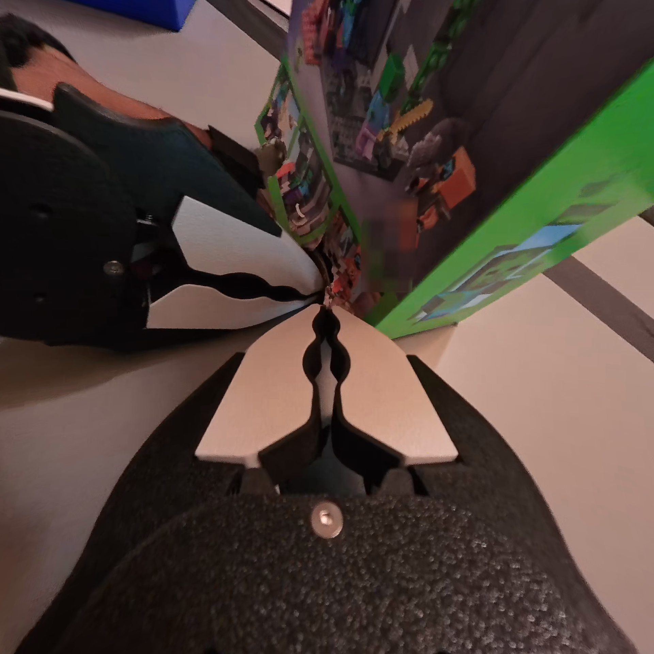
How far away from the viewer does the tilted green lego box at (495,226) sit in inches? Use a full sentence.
The tilted green lego box at (495,226) lies at roughly 3.2 in from the camera.
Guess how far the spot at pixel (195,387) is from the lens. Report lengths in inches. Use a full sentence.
The spot at pixel (195,387) lies at roughly 5.6 in from the camera.
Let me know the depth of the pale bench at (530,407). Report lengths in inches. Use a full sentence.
From the viewpoint of this photo, the pale bench at (530,407) is 7.0 in away.
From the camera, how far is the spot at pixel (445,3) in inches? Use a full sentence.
The z-distance from the camera to the spot at pixel (445,3) is 3.0 in.
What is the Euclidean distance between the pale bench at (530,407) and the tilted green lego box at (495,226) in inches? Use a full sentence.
The 3D distance between the pale bench at (530,407) and the tilted green lego box at (495,226) comes to 6.0 in.
